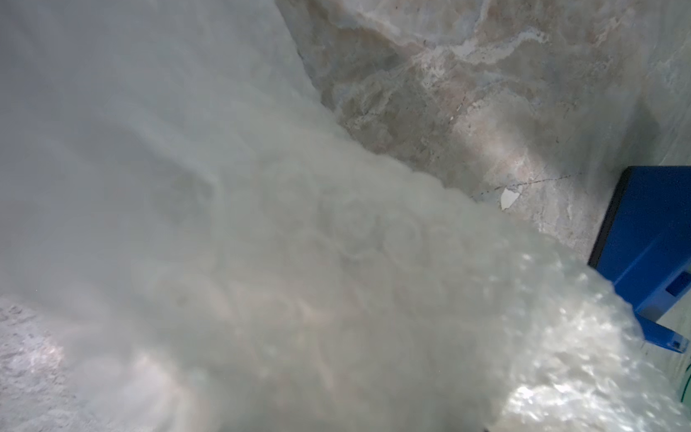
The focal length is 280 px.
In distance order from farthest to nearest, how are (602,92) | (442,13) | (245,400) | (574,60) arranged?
(602,92), (574,60), (442,13), (245,400)

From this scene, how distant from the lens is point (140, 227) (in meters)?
0.122

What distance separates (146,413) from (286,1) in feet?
0.645

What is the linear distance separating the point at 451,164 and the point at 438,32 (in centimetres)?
7.6

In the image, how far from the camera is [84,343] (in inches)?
4.68

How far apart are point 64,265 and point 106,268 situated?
1.4cm

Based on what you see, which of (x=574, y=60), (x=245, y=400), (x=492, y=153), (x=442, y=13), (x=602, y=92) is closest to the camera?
(x=245, y=400)

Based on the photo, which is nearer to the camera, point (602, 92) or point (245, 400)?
point (245, 400)

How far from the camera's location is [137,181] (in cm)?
12.0

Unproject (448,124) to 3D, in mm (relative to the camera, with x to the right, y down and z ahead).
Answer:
(68, -56, 185)

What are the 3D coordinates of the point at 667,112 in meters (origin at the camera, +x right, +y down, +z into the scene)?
(0.344, -0.103, 0.295)

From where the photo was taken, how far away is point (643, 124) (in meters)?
0.280

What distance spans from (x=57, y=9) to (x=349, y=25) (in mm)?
119

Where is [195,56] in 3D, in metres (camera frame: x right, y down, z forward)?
(-0.065, -0.064, 0.124)

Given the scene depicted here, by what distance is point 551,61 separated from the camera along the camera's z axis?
0.214 metres

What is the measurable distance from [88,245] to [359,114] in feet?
0.453

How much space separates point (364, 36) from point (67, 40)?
127mm

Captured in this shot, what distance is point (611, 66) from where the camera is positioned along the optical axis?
0.244m

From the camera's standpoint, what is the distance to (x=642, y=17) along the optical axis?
25.1 centimetres

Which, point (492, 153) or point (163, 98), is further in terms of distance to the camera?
point (492, 153)

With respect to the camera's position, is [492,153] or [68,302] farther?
[492,153]

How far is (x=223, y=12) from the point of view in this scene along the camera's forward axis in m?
0.128

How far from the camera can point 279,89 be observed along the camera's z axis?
141 mm
